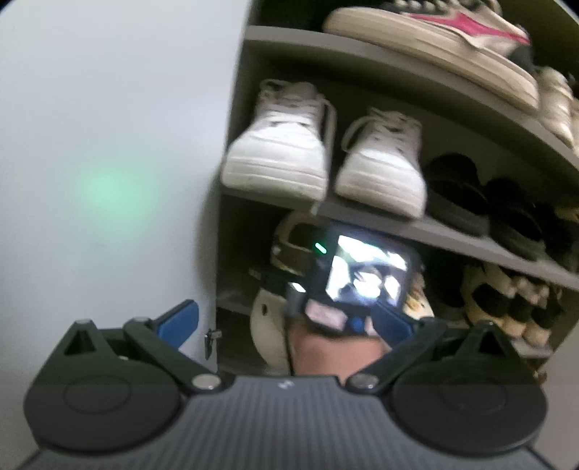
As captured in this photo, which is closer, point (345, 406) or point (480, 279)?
point (345, 406)

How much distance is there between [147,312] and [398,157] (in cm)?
27.5

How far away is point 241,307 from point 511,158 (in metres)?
0.68

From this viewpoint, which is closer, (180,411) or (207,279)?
(180,411)

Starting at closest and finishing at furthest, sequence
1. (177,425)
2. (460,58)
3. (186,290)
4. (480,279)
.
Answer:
(177,425)
(460,58)
(186,290)
(480,279)

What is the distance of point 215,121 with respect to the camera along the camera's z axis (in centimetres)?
23.2

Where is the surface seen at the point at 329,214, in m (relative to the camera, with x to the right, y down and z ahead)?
(0.045, -0.031, 0.278)

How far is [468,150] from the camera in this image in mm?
475

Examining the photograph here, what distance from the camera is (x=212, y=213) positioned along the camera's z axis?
28.9cm

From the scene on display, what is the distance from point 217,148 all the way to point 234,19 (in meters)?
0.14

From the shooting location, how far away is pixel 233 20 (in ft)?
0.61

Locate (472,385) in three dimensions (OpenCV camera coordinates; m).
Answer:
(0.046, 0.035, 0.049)

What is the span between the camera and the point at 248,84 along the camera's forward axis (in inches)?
10.66

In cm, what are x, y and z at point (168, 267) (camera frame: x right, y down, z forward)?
(-10.5, 2.1, 22.4)

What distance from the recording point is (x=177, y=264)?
23.9 centimetres

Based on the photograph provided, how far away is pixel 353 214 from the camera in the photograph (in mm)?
273

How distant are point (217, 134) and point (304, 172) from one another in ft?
0.35

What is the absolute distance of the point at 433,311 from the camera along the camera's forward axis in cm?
40.3

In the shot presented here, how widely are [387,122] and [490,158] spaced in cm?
39.6

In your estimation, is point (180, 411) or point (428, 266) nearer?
point (180, 411)

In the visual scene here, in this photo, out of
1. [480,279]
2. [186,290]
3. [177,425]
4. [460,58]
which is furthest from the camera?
[480,279]

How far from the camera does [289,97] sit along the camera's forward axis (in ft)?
0.90
